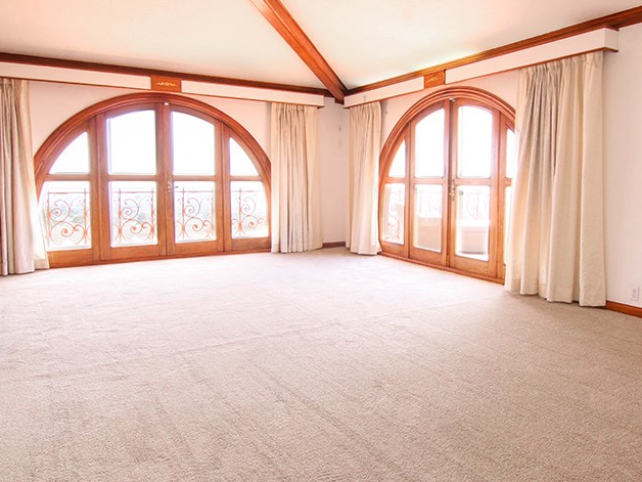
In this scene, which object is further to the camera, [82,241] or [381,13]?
[82,241]

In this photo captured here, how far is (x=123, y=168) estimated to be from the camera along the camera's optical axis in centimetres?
696

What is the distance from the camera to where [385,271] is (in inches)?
247

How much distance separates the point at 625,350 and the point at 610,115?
2027mm

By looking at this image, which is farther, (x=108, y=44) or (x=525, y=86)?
(x=108, y=44)

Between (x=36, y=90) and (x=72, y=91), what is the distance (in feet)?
1.20

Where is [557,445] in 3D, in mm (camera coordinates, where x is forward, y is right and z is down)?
(2198, 1013, 872)

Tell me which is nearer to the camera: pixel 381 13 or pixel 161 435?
pixel 161 435

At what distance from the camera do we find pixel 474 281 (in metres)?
5.64

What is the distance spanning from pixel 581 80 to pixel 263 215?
191 inches

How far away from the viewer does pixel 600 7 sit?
4.00 meters

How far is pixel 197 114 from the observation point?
732 cm

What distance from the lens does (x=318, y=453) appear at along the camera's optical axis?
7.32 feet

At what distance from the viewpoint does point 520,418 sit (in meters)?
2.46

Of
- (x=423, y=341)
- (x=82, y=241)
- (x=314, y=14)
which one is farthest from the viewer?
(x=82, y=241)

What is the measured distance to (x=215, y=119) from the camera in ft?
24.4

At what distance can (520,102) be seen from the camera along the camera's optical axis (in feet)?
16.0

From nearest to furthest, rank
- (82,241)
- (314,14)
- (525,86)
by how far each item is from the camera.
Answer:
(525,86), (314,14), (82,241)

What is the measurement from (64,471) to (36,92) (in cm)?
555

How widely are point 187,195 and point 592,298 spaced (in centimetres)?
523

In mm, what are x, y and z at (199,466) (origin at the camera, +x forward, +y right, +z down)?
(2179, -470, 886)

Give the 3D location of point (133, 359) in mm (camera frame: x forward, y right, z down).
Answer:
(3422, -1146, 727)

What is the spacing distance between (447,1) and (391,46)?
1325 millimetres
